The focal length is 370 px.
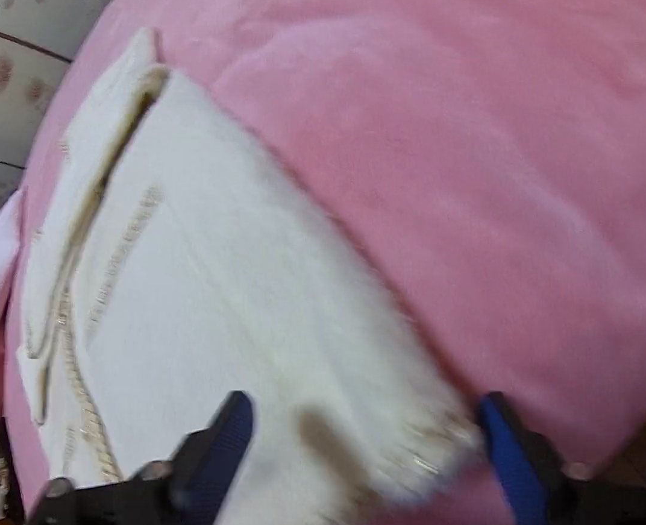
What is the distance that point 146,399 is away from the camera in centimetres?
21.3

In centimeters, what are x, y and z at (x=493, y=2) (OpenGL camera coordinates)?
(7.9, 13.4, -13.7)

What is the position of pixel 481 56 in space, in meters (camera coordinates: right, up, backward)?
(0.068, 0.095, -0.137)

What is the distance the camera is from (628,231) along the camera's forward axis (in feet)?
0.332

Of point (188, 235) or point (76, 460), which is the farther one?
point (76, 460)

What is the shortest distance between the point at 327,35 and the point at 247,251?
135 millimetres

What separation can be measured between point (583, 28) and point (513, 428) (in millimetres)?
170

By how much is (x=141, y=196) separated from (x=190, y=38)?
6.47 inches

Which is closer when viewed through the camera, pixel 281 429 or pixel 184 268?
pixel 281 429

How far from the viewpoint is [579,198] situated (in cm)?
11.1

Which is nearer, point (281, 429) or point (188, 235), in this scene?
point (281, 429)

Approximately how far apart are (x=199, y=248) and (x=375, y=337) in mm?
117

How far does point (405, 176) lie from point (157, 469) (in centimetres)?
13.6

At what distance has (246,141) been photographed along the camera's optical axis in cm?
19.7

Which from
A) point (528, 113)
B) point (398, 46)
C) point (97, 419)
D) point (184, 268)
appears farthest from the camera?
point (97, 419)

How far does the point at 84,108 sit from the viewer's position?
44.4cm

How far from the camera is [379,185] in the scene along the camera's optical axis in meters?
0.154

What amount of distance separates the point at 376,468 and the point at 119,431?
22.4 cm

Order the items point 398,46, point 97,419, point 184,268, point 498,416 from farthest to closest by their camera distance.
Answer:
point 97,419
point 184,268
point 398,46
point 498,416

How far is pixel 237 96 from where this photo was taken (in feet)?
0.732

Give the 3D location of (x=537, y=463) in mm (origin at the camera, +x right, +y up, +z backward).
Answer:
(49, -46, -65)

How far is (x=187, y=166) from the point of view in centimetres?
22.1

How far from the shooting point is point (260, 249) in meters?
0.169
